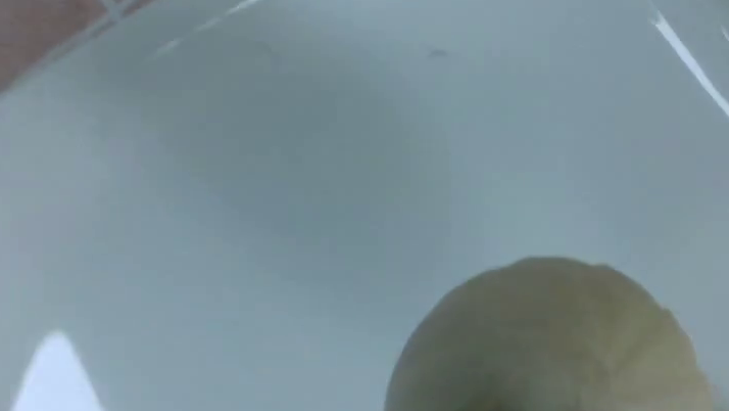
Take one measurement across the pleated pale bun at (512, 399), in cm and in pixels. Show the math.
True span ~ 4.5 cm
Edge pixels: (386, 401), (710, 396)
Span in the image = sqrt((710 - 386)**2 + (401 - 396)**2) = 324 px
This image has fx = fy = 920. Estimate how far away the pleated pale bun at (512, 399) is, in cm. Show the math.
Depth = focal length * true span / span in the image = 920 * 4.5 / 324 = 12.8 cm
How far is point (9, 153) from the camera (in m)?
0.246
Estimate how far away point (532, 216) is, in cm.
22.8
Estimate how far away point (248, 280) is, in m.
0.239
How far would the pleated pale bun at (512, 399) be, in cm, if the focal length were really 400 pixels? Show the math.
Depth = focal length * true span / span in the image = 400 * 4.5 / 324 = 5.6 cm
